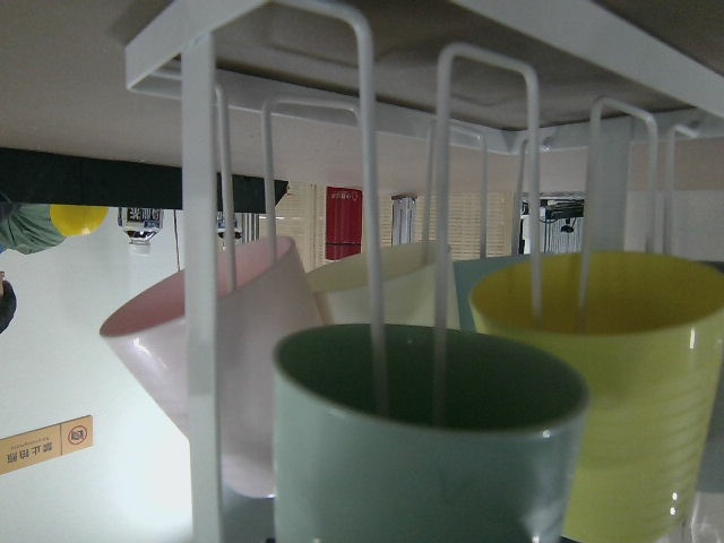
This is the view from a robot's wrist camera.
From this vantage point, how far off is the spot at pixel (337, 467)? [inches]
Looks like 4.2 in.
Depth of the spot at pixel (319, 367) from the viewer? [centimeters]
Roughly 15.0 cm from the viewpoint.
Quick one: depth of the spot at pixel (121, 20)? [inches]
6.3 in.
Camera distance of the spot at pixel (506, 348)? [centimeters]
Depth: 14.7 cm.
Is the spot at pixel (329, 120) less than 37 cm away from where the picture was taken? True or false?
True.
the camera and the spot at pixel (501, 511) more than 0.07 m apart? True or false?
True.
